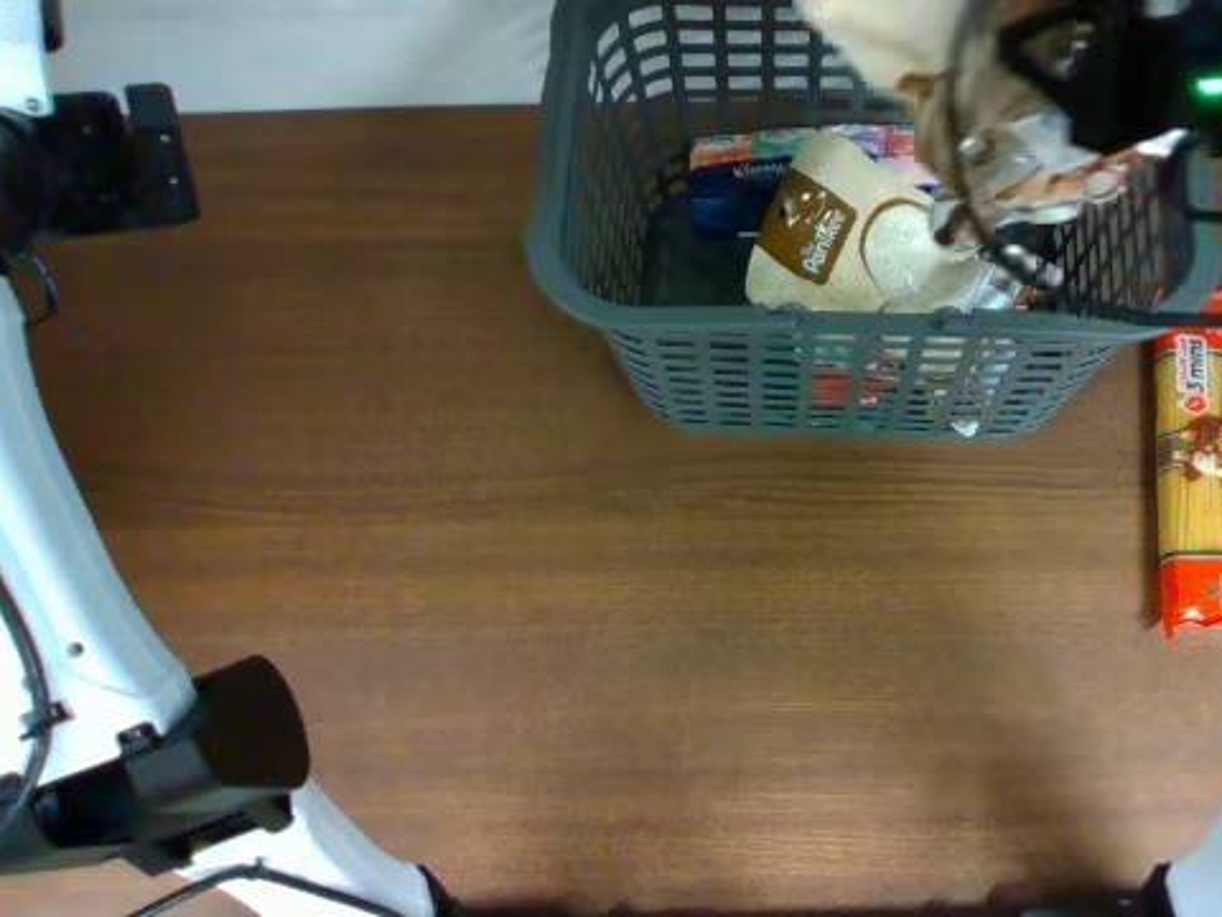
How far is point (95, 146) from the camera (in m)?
0.555
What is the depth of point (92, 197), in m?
0.561
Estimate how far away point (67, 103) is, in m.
0.547
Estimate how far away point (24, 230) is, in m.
0.515
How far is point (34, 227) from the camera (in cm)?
52.6
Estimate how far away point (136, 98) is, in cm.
57.5
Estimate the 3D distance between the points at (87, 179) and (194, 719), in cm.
28.5
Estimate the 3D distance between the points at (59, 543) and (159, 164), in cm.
24.4
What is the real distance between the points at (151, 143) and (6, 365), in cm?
20.1
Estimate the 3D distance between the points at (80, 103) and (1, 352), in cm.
18.9
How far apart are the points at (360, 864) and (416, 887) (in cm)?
7.0
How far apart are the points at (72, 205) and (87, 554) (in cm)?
21.3
